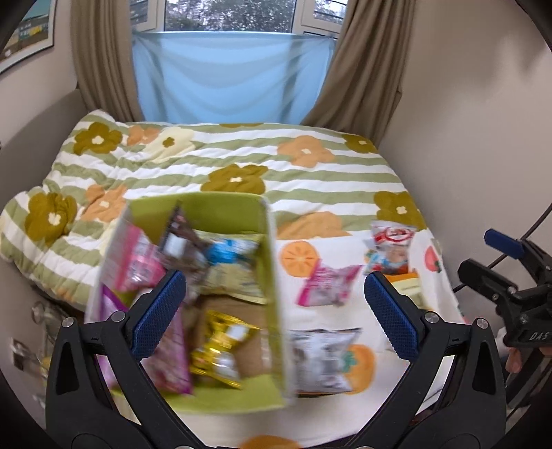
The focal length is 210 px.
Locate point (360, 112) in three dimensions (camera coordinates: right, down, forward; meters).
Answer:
(0.606, -0.733, 1.329)

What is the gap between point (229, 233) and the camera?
15.36 inches

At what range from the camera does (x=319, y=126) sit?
1378 millimetres

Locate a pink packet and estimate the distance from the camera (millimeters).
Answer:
[326, 285], 367 millimeters

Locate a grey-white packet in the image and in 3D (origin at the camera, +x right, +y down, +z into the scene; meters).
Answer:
[321,363], at (0.067, 0.225, 0.254)

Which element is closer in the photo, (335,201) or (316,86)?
(335,201)

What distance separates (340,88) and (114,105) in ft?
4.965

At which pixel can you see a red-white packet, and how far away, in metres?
[391, 248], 0.402 metres

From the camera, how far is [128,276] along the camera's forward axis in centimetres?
28.5

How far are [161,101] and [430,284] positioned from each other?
1.716 m

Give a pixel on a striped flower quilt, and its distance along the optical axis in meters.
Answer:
[241, 162], 0.987 meters

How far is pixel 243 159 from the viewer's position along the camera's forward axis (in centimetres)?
100.7

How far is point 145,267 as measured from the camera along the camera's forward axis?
295mm

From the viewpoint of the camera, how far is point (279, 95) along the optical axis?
129.8cm

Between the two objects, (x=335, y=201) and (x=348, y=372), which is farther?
(x=335, y=201)

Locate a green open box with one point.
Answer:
(265, 242)

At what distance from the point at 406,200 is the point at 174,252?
1021 millimetres

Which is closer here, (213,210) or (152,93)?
(213,210)

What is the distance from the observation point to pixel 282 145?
1.110 m

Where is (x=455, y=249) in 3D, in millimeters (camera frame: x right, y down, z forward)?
(837, 169, 716)

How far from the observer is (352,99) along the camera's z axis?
1.235 metres

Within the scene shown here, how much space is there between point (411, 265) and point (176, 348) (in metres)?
0.544
